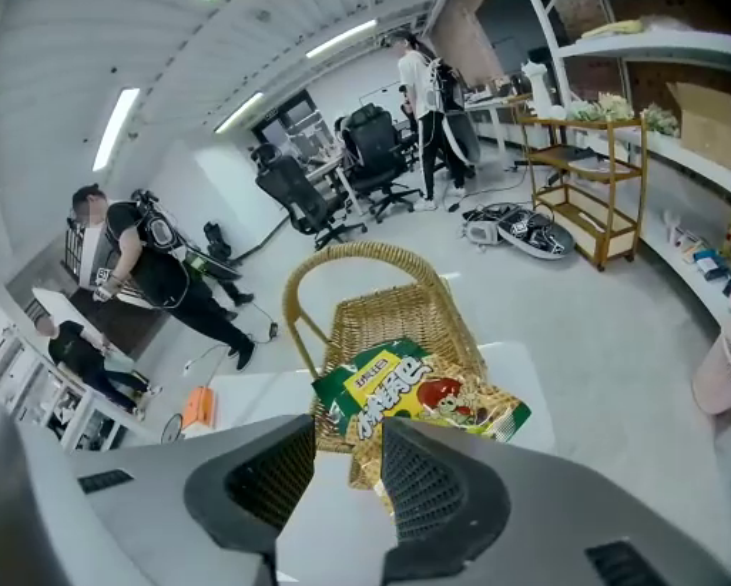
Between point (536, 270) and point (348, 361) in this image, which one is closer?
point (348, 361)

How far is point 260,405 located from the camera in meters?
0.51

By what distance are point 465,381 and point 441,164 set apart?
10.251 ft

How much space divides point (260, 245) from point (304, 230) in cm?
274.4

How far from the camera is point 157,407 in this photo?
1507 mm

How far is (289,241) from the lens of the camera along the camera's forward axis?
11.053ft

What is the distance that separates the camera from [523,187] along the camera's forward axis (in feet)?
5.21

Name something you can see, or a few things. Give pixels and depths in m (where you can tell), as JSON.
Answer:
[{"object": "bag", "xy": [421, 388]}, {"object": "basket", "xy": [403, 318], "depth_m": 0.272}]

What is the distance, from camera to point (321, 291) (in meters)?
1.73

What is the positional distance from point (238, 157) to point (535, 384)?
5959mm

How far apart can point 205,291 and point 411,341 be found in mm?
1468

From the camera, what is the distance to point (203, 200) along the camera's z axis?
345.5 cm

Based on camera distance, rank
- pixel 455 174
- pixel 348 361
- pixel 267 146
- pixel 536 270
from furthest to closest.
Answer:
pixel 455 174
pixel 267 146
pixel 536 270
pixel 348 361

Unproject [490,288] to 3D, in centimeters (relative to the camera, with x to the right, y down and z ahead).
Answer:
(63.7, -2.9, 102.5)

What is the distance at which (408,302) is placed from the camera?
0.28 meters

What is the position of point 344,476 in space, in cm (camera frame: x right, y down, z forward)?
(-3.3, 32.7, 30.6)

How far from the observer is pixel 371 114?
1.95 m

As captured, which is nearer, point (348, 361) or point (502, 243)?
point (348, 361)
